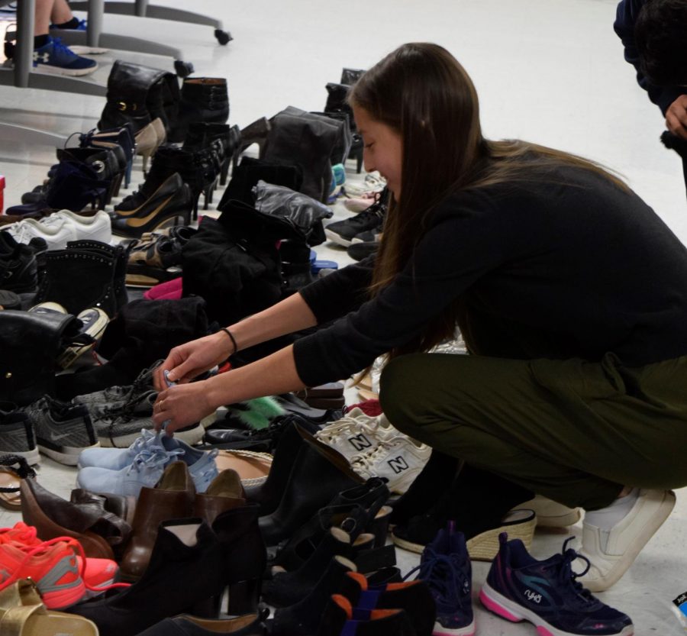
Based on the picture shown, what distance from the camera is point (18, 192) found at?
4.11 m

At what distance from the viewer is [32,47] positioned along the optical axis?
5504 mm

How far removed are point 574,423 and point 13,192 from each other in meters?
2.75

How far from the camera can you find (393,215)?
79.7 inches

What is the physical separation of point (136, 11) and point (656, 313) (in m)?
7.21

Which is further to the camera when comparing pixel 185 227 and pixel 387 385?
pixel 185 227

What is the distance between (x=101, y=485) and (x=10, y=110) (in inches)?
152

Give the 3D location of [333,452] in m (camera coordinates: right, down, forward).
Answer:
(-0.02, 0.25, 2.09)

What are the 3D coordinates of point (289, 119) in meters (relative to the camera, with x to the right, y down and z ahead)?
(-0.21, -0.79, 4.43)

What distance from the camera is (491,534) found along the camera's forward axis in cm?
214

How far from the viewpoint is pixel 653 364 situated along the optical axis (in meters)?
1.99

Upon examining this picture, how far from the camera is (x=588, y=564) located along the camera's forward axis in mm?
2062

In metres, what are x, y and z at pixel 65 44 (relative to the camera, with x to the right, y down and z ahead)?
(-1.76, -1.73, 7.05)

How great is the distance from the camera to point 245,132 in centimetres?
455

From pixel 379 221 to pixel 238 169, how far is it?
24.6 inches

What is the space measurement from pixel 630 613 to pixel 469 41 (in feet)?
24.6

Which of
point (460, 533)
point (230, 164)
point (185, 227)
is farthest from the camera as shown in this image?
point (230, 164)

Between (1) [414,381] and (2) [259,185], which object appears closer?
(1) [414,381]

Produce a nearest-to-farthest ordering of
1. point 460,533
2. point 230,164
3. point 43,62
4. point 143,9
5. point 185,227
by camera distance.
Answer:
point 460,533 → point 185,227 → point 230,164 → point 43,62 → point 143,9

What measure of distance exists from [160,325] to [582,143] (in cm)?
402

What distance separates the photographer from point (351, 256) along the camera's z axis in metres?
4.01

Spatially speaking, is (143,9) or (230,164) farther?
(143,9)

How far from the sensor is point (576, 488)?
6.83 ft
